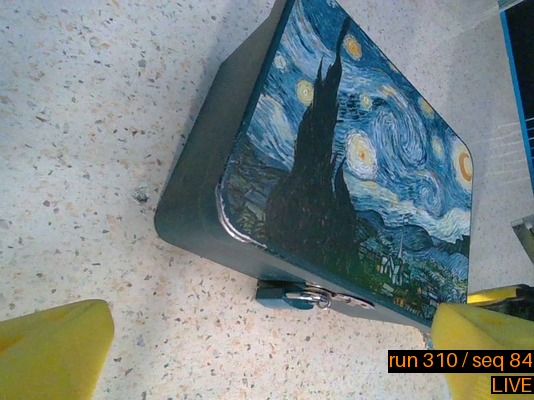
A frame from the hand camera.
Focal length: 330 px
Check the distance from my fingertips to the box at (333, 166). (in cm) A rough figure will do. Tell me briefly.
The separation between the fingertips and the box at (333, 166) measures 7 centimetres.
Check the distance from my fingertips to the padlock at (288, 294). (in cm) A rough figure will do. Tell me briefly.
From the fingertips, the distance to the padlock at (288, 294) comes to 8 centimetres.
